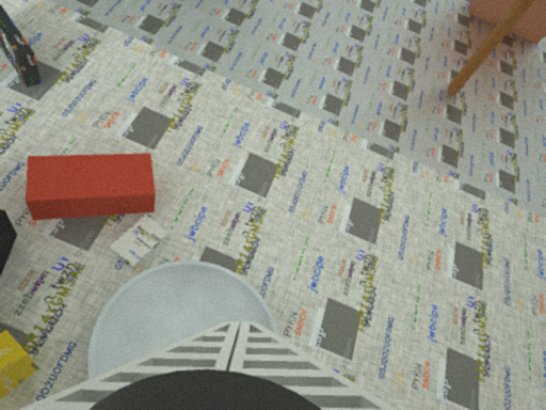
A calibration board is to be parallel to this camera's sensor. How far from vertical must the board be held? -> 55°
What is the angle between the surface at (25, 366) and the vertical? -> 0°
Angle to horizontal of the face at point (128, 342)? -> 0°
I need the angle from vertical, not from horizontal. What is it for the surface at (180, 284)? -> 68°
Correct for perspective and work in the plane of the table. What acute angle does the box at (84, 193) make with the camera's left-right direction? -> 13°
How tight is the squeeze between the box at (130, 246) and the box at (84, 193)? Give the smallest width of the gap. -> 0.7 cm
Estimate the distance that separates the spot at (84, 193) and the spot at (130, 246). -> 7.3 cm
